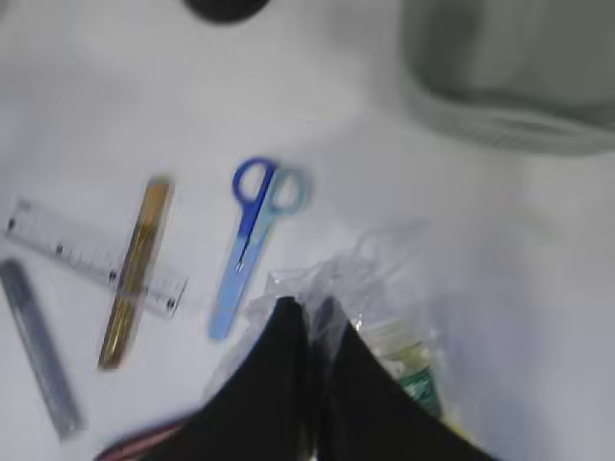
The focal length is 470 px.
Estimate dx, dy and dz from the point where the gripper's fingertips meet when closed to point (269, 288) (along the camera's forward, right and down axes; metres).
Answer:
(0.201, -0.026, 0.027)

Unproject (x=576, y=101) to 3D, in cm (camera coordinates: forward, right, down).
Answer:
(30.0, 16.8, -7.0)

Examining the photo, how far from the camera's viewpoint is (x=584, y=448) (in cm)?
28.2

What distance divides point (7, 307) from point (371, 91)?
30.9 centimetres

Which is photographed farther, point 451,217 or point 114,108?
point 114,108

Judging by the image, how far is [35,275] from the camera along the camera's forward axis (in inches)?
13.85

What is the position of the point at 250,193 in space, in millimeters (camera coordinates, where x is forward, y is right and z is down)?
(331, -42, -13)

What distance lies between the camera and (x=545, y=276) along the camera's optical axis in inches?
11.66

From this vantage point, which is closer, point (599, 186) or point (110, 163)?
point (599, 186)

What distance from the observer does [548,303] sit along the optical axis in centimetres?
29.4

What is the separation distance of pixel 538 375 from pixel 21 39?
44.5 centimetres

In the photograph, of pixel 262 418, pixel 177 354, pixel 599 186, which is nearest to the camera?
pixel 262 418

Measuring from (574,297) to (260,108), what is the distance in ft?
0.784

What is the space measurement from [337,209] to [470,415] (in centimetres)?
15.3

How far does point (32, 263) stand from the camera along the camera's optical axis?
1.158 feet

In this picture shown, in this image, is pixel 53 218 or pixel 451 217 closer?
pixel 451 217

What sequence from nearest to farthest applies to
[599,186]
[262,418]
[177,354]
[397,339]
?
[262,418] < [397,339] < [599,186] < [177,354]

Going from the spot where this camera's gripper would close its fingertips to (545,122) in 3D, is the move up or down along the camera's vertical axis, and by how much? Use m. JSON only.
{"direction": "up", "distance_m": 0.065}

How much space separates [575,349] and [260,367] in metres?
0.271

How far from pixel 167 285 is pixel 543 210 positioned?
0.256 metres

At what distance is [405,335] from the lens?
0.264 meters

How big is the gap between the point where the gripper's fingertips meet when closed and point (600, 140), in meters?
0.181

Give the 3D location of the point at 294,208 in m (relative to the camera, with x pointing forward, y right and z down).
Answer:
(0.326, -0.010, -0.002)

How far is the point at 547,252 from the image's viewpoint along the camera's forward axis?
0.975 feet

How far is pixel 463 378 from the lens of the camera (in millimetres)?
297

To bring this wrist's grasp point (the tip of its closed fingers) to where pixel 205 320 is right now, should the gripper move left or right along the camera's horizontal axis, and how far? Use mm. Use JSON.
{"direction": "left", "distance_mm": 71}

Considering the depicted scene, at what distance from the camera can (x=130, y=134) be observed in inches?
13.85
